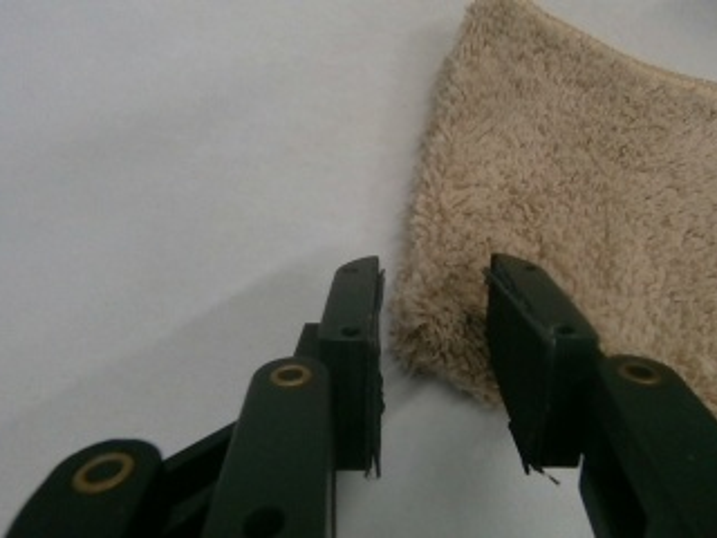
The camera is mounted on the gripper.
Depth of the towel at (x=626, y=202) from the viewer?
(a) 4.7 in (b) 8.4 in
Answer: (a)
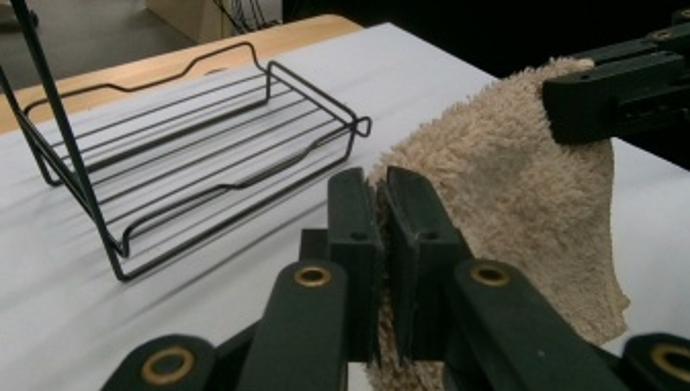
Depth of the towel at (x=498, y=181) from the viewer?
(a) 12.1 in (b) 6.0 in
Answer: (b)
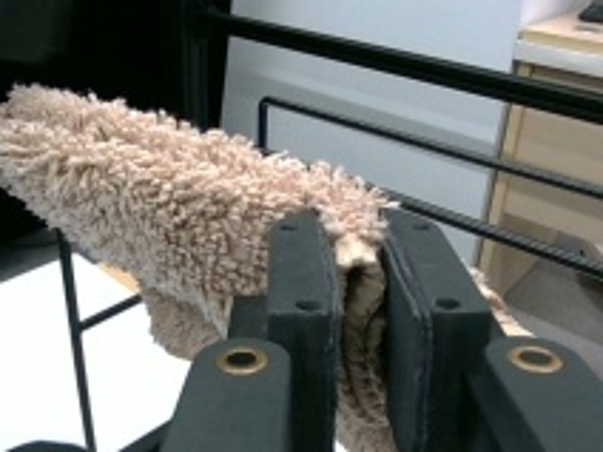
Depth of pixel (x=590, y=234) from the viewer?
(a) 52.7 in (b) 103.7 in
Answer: (a)
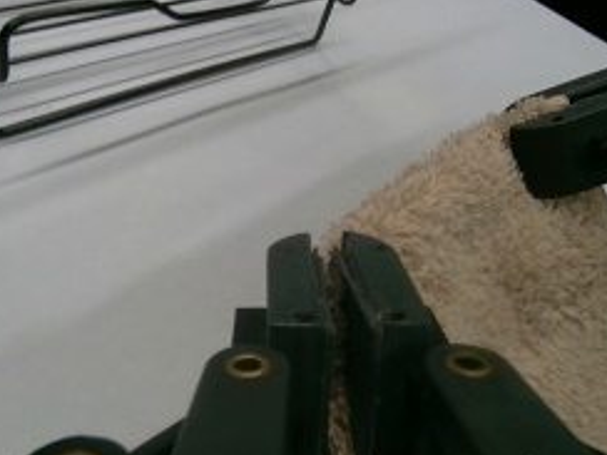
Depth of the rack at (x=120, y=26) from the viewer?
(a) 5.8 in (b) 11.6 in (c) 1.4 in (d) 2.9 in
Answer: (b)
